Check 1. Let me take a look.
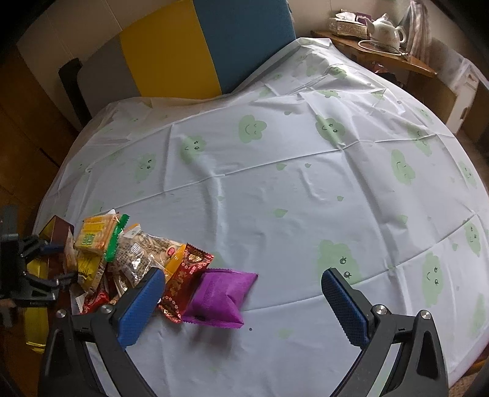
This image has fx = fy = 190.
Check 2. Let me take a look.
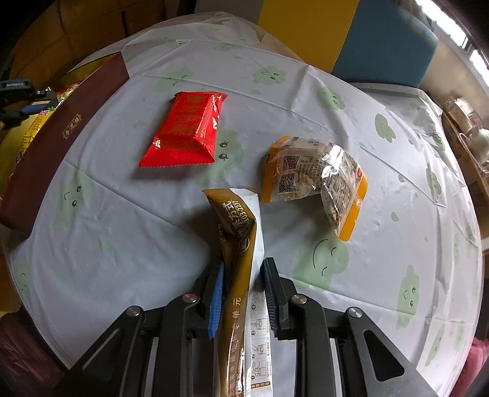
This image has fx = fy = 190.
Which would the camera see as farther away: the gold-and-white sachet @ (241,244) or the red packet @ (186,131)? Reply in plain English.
Of the gold-and-white sachet @ (241,244) and the red packet @ (186,131), the more distant from the viewpoint is the red packet.

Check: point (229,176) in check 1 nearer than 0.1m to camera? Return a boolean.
false

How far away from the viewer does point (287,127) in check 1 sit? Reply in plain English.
The distance between the lens and point (287,127) in check 1 is 0.258m.

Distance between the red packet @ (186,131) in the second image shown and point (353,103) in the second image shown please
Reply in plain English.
A string stretched from the red packet @ (186,131) in the second image shown to point (353,103) in the second image shown would measure 0.246m.

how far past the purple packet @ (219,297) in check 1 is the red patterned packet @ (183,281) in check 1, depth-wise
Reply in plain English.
The additional distance from the camera to the red patterned packet @ (183,281) in check 1, beyond the purple packet @ (219,297) in check 1, is 0.031m.

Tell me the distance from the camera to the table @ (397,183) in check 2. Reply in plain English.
From the look of it, the table @ (397,183) in check 2 is 0.167m from the camera.

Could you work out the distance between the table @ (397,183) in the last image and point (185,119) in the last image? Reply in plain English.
Taking depth into account, the table @ (397,183) in the last image and point (185,119) in the last image are 0.243m apart.

